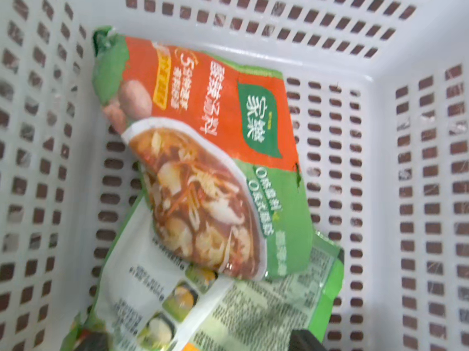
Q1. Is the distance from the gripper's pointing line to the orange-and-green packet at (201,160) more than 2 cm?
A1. yes

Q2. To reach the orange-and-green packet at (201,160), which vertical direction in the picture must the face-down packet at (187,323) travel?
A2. up

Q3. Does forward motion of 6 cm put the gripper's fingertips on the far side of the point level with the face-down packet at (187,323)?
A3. yes

